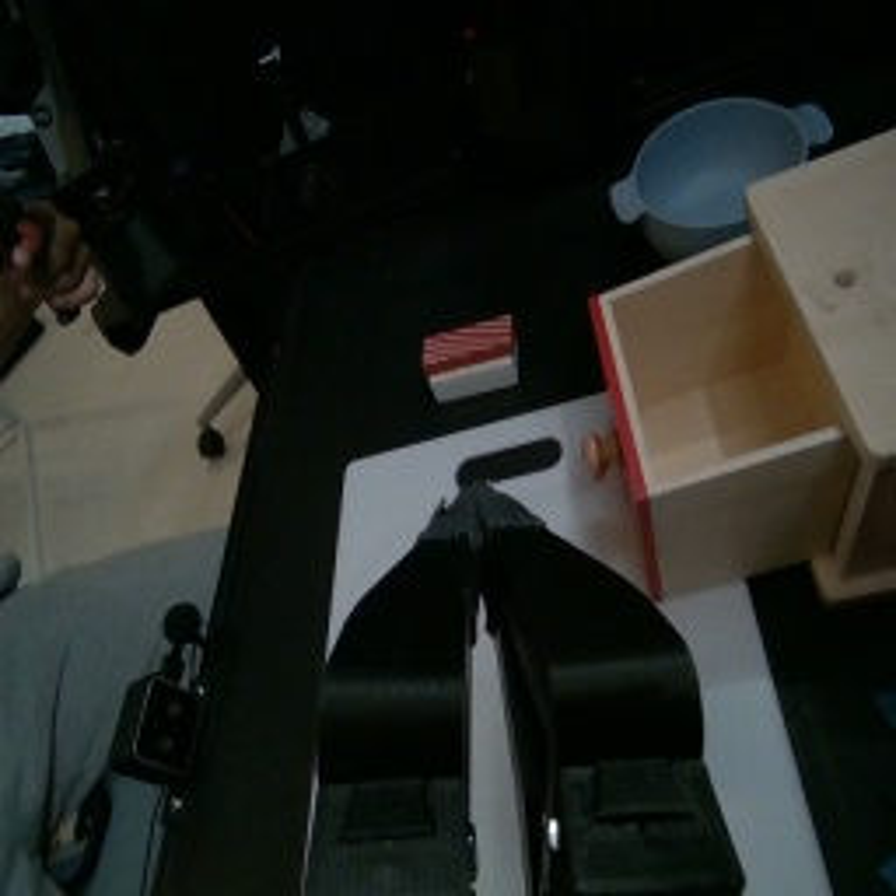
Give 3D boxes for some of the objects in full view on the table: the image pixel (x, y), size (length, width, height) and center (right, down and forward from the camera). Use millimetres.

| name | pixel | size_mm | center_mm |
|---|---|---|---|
| red and white block | [474, 358] | [70, 32, 26] | [19, -49, 424] |

